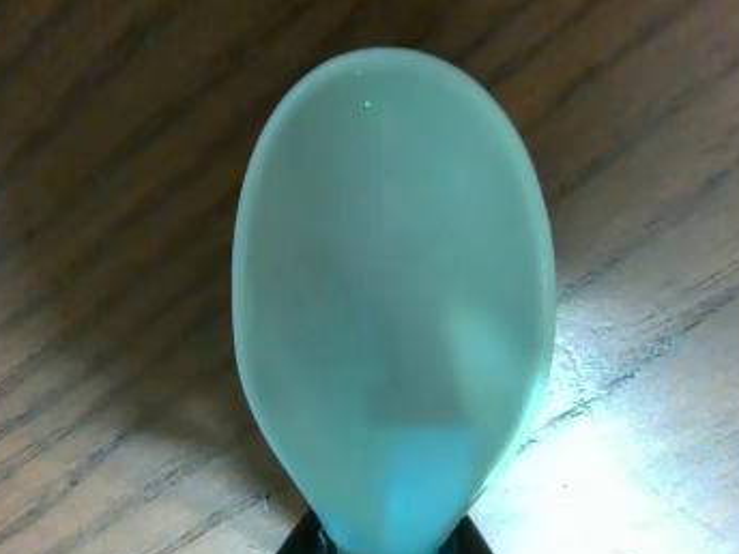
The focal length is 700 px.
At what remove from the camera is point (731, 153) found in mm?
71

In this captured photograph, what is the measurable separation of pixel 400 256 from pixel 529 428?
2.9cm

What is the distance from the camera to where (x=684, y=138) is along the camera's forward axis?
71mm

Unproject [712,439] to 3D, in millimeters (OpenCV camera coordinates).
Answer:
(43, 21, 86)

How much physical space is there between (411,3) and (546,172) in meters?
0.022

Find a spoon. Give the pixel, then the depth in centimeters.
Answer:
[389, 297], 7.3 centimeters

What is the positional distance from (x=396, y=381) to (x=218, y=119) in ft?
0.109

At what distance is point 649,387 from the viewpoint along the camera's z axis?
0.274 feet

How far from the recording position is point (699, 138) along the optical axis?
0.071 meters

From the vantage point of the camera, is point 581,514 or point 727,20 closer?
point 727,20

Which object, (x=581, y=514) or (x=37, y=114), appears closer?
(x=37, y=114)

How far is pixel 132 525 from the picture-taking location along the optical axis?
9.4 centimetres

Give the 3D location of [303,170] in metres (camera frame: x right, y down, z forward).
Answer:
(-0.006, -0.010, 0.069)

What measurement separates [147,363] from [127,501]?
0.073 feet

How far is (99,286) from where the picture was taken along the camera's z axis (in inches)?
3.12

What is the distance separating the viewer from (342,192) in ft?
0.228

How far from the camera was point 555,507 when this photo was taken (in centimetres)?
9.2
